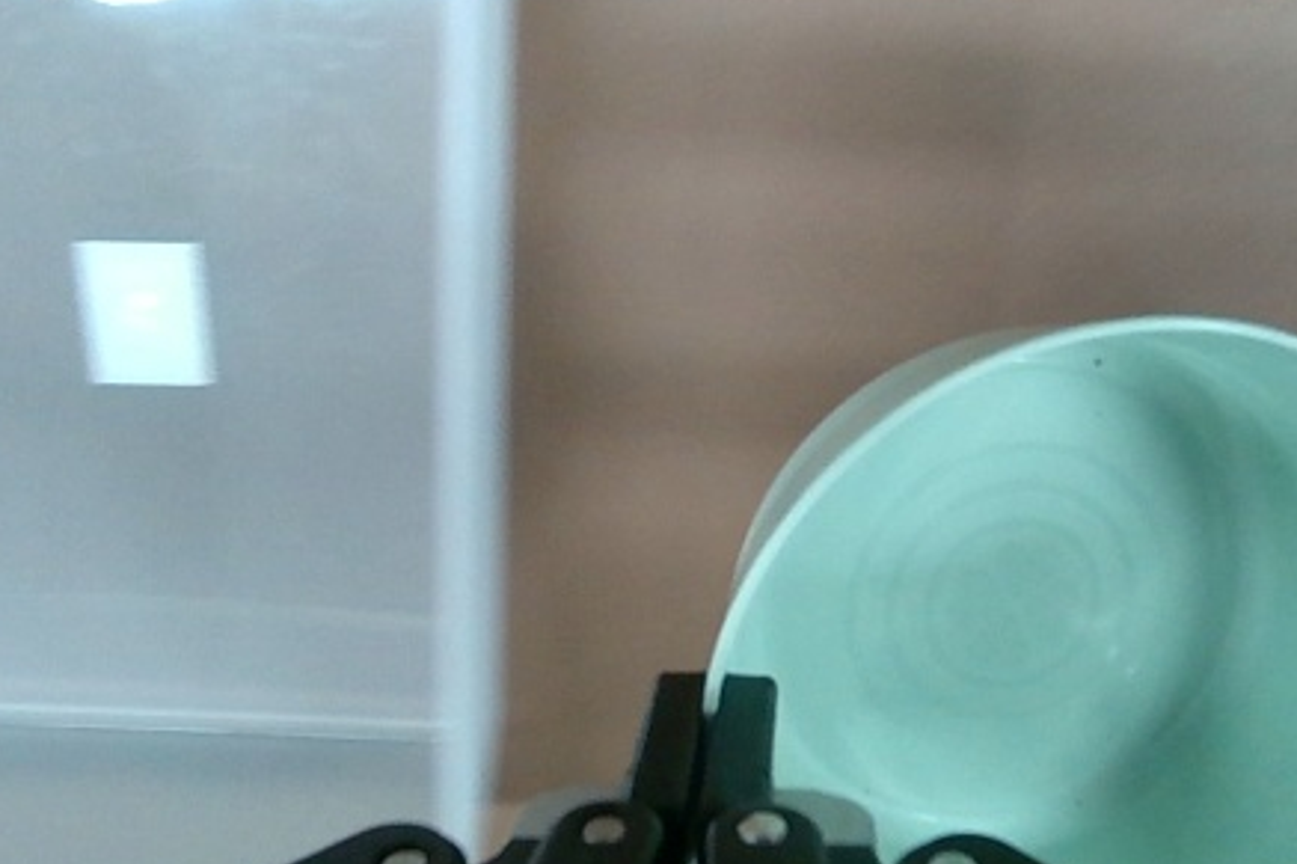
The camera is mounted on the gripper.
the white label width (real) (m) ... 0.039
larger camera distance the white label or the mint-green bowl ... white label
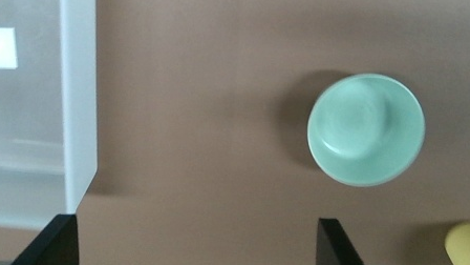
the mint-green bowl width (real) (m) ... 0.120
